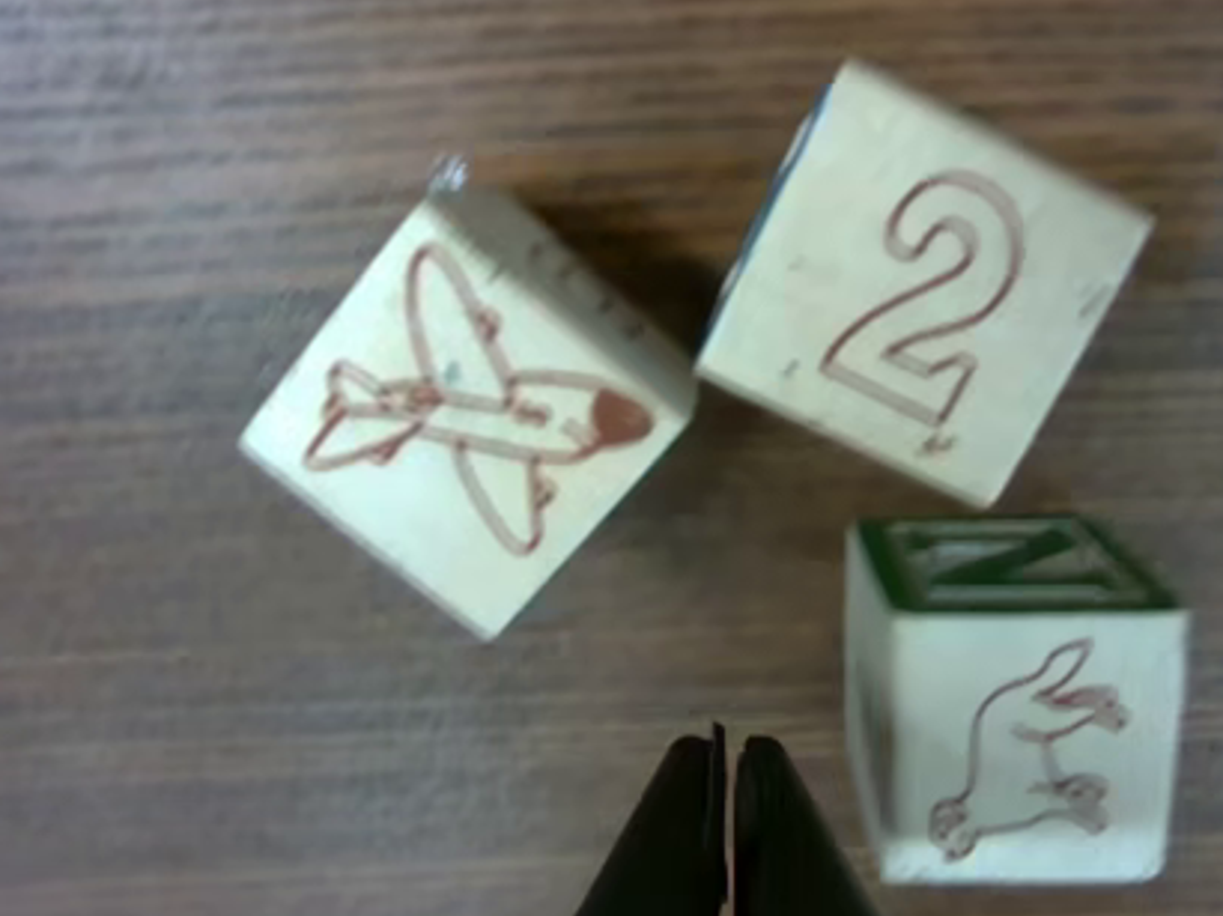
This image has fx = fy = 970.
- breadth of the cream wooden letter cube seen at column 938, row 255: 30 millimetres
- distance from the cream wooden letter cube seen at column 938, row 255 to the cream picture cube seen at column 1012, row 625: 36 millimetres
